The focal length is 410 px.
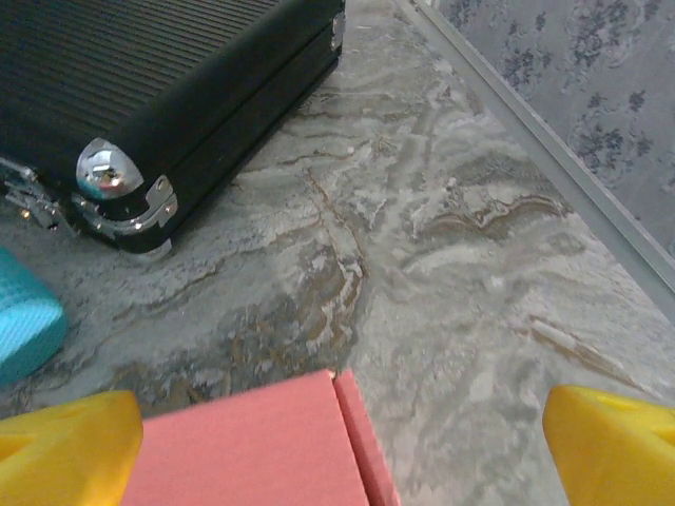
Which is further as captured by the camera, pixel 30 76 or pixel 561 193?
pixel 561 193

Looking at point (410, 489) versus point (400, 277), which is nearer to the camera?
point (410, 489)

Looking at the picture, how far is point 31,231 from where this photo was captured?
0.201m

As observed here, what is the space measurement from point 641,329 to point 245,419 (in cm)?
18.3

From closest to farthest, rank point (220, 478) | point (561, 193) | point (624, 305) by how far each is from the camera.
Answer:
point (220, 478), point (624, 305), point (561, 193)

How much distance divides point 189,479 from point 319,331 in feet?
0.256

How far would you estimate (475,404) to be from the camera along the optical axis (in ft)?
0.542

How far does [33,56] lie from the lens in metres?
0.176

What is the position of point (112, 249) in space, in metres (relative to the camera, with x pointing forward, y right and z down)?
(0.198, -0.109, -0.002)

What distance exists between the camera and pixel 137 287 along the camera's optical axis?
187 mm

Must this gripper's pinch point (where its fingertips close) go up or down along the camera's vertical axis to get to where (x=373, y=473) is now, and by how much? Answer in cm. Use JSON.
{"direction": "down", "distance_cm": 3.0}

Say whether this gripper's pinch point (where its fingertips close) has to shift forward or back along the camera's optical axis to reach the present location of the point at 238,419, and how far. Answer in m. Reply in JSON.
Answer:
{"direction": "forward", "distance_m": 0.033}

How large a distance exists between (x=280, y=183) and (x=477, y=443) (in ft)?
0.522

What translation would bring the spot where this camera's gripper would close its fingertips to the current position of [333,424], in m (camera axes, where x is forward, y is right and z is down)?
(0.034, -0.003, 0.018)

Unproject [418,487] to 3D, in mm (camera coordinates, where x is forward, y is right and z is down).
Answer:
(146, 28, 84)

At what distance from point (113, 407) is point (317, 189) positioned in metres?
0.164

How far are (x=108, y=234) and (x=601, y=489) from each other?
0.594ft

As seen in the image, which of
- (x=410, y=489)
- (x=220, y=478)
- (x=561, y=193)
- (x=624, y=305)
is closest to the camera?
(x=220, y=478)

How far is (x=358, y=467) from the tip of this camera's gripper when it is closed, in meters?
0.040

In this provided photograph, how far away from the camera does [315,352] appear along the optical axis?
6.85 inches

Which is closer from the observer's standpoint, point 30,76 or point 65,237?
point 30,76

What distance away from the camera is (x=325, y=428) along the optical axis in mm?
127

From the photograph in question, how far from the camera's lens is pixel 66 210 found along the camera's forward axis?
0.171 metres

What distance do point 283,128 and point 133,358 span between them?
0.160 m

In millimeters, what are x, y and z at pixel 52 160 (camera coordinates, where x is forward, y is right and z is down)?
(148, -104, -34)

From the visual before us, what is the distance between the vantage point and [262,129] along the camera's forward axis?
223mm

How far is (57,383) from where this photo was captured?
15.9cm
